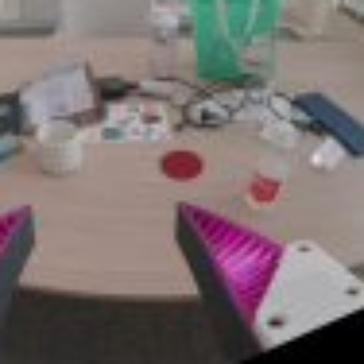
[request] Measure the green translucent pitcher at <234, 33> to the white cup at <64, 145>, straight line.
[reply] 56.3 cm
[request] Is the wooden table at <98, 222> nearer the camera than the green translucent pitcher at <234, 33> is? (yes/no)
[reply] yes
[request] Need depth of point <36, 44> from the camera.
[reply] 107.5 cm
[request] Farther one, the white cup at <64, 145> or point <36, 29>?
[reply] point <36, 29>
